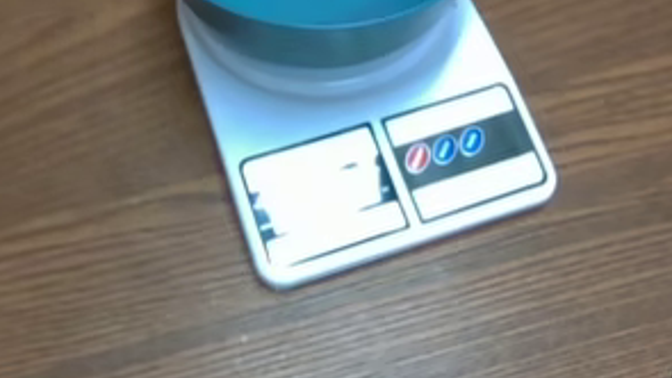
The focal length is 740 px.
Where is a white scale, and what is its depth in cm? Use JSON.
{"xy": [386, 153], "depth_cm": 36.1}
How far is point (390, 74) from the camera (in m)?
0.365
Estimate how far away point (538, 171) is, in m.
0.362
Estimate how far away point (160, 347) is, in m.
0.338
